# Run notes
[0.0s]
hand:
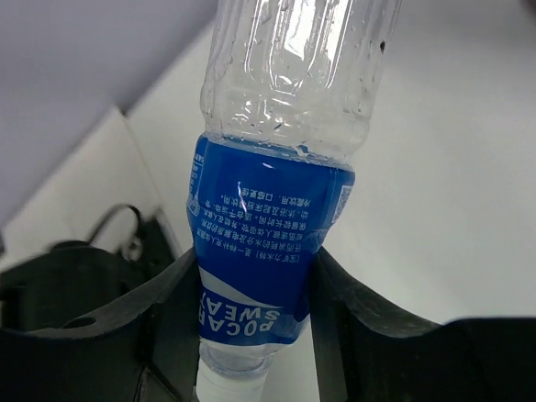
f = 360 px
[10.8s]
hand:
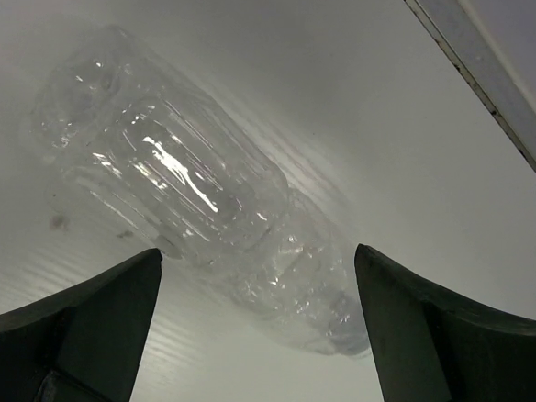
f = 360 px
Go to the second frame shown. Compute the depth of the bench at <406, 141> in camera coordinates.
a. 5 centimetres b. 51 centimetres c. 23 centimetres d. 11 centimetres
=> c. 23 centimetres
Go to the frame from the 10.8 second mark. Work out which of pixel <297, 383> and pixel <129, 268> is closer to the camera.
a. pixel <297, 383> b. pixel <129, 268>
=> b. pixel <129, 268>
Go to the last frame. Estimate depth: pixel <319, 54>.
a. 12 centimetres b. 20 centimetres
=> b. 20 centimetres
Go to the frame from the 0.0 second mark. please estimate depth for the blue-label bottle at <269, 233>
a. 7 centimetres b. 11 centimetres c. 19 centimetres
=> b. 11 centimetres
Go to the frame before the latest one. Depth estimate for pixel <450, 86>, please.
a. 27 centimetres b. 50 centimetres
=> a. 27 centimetres
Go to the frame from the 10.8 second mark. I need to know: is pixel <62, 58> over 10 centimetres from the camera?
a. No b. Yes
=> b. Yes
